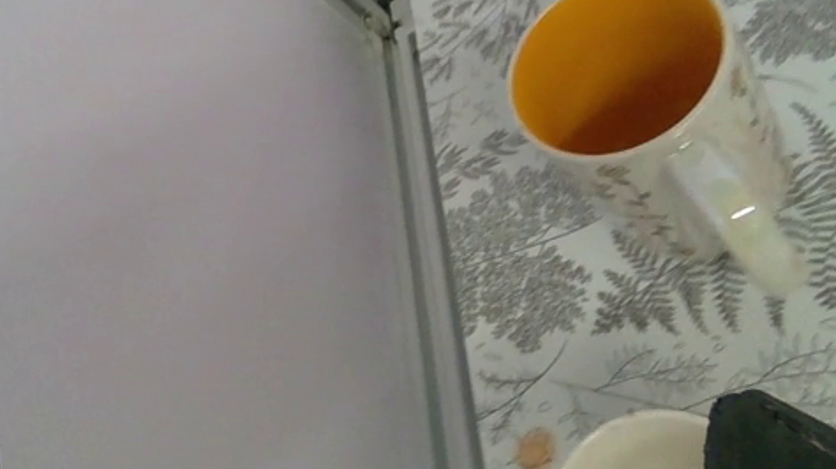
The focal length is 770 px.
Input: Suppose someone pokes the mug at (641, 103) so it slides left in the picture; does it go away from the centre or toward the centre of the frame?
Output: toward the centre
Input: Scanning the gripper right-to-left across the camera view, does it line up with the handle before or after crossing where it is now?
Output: before
